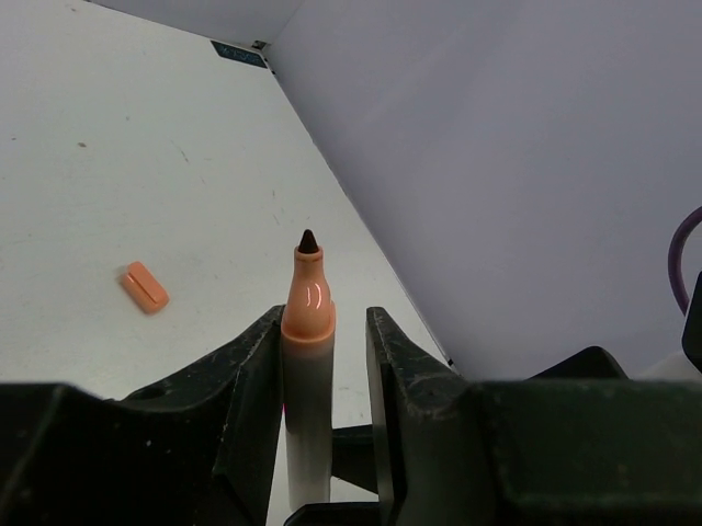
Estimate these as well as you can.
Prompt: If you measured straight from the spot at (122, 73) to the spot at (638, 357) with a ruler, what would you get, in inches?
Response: Around 30.0 inches, point to point.

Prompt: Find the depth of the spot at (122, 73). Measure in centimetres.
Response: About 49.9 centimetres.

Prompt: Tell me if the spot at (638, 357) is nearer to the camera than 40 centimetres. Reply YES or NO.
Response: NO

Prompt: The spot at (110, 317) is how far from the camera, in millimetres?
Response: Roughly 353 millimetres from the viewpoint.

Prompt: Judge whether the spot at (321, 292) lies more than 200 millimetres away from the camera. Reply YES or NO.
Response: NO

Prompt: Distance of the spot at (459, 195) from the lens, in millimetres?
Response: Maybe 677 millimetres.

